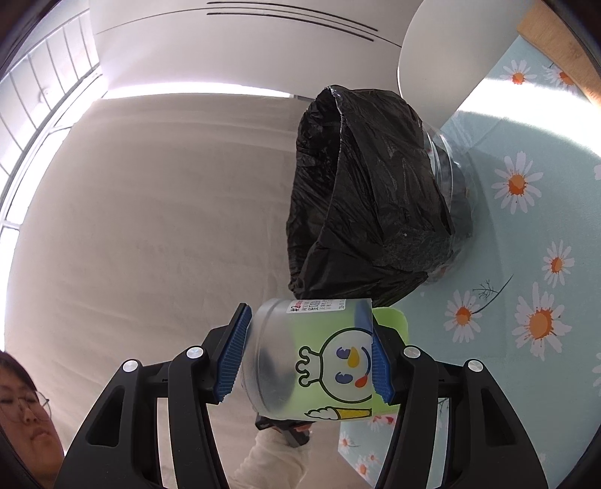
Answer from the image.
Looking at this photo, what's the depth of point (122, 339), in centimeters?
56.5 centimeters
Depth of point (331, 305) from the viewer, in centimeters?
10.3 centimeters
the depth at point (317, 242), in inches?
6.8 inches
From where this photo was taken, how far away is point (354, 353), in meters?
0.091 meters
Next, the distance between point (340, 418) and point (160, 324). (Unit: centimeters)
72.2 centimeters
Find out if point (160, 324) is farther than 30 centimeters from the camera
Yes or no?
yes
